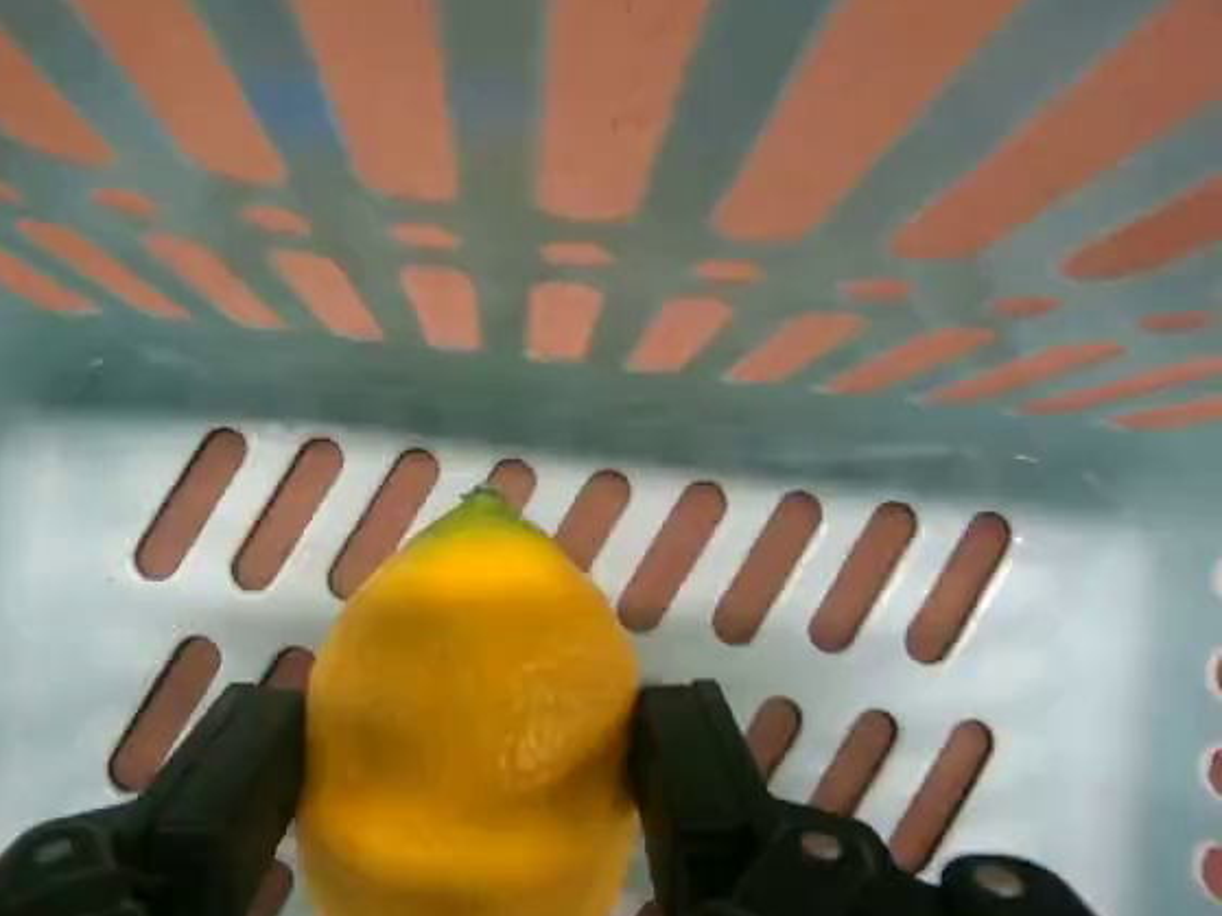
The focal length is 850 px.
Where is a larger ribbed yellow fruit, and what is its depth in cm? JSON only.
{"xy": [466, 814], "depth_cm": 12.2}
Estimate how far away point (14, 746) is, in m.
0.184
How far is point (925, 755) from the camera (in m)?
0.188
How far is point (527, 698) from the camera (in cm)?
12.6
